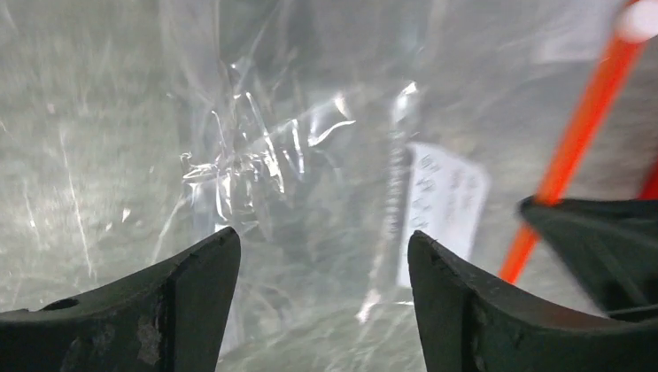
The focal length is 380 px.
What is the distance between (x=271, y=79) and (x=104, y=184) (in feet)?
0.397

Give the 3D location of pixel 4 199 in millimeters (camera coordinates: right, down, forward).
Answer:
(-184, 8, 218)

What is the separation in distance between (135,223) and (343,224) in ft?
0.486

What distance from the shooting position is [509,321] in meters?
0.060

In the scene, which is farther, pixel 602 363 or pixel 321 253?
pixel 321 253

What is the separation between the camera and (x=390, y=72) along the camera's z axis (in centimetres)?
27.4

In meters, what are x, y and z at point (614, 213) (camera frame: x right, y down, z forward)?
(0.156, 0.015, 0.203)

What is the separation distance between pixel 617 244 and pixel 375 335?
22.9 cm

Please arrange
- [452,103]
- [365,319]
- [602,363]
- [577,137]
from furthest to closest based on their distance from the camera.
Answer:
[365,319] → [452,103] → [577,137] → [602,363]

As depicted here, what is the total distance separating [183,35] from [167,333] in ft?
0.610

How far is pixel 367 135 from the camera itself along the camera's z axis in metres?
0.285

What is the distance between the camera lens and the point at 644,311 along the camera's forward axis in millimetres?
202

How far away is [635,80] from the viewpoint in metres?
0.369

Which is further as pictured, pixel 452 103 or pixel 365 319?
pixel 365 319

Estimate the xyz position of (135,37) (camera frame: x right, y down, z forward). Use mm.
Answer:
(-107, -82, 213)

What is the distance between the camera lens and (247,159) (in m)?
0.259

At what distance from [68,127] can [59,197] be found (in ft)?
0.143

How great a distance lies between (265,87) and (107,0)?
94 millimetres

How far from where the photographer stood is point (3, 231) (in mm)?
223

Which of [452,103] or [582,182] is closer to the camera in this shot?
[452,103]

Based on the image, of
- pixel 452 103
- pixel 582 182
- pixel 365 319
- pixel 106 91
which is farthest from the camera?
pixel 582 182

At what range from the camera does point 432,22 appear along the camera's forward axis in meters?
0.272

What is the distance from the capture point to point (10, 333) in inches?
1.79
